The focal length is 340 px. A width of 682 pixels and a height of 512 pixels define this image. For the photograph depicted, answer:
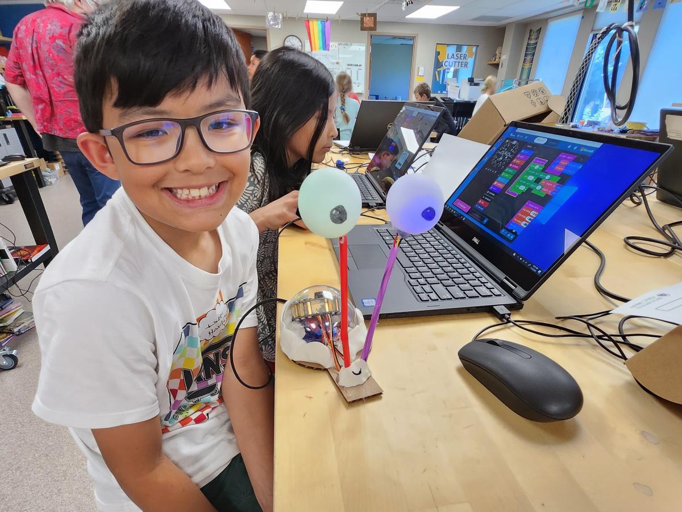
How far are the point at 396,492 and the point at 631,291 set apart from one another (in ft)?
2.06

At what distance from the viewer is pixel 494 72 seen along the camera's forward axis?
6.71 metres

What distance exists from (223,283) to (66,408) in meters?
0.29

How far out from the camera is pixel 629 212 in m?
1.09

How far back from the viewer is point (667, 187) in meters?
1.11

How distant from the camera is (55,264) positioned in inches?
17.3

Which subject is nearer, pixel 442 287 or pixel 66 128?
pixel 442 287

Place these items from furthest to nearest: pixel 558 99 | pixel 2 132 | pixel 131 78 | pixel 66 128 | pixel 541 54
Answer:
pixel 541 54, pixel 2 132, pixel 66 128, pixel 558 99, pixel 131 78

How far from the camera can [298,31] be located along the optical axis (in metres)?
5.94

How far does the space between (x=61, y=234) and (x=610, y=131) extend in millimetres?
3344

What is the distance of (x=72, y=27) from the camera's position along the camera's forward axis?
145 cm

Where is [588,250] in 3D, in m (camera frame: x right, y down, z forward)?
(0.60, -0.01, 0.82)

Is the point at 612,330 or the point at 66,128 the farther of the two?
the point at 66,128

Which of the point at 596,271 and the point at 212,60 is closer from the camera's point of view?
the point at 212,60

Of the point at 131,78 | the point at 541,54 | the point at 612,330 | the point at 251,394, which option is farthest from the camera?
the point at 541,54

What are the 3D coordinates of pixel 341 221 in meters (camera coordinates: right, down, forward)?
(0.00, -0.03, 0.32)

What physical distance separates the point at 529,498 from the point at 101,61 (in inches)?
27.2

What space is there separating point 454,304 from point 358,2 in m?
5.76

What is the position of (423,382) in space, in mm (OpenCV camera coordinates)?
(110, 168, 451)

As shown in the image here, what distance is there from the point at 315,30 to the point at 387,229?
4.06 meters

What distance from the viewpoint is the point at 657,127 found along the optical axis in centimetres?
388

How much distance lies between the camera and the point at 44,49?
1.49 m

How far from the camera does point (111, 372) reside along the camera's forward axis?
0.43 m
